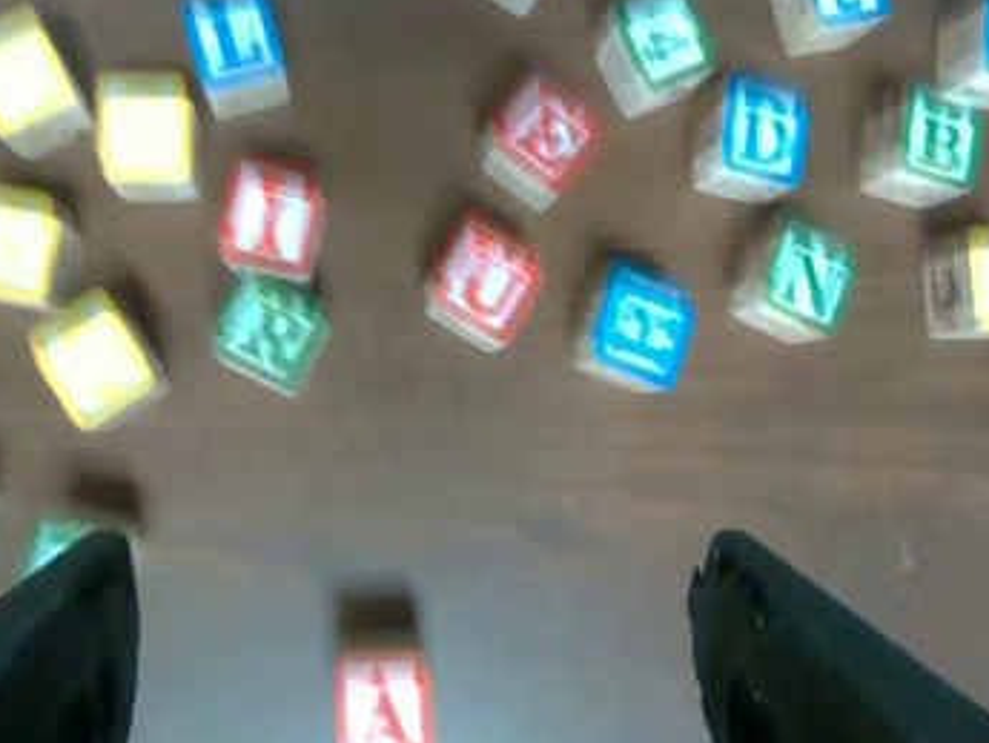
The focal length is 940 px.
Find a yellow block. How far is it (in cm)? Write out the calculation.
Location: (93, 357)
Edges: (65, 311), (126, 412)
Apparent span = √((126 − 65)² + (412 − 311)²) = 118 px
Real span ≈ 3.9 cm
Depth = focal length × real span / apparent span = 940 × 3.9 / 118 = 31.1 cm
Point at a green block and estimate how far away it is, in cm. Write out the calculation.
Location: (270, 325)
Edges: (228, 307), (320, 354)
Apparent span = √((320 − 228)² + (354 − 307)²) = 103 px
Real span ≈ 3.5 cm
Depth = focal length × real span / apparent span = 940 × 3.5 / 103 = 31.9 cm
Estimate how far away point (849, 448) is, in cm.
35.4
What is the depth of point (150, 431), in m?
0.335
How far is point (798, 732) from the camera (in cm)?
6.8
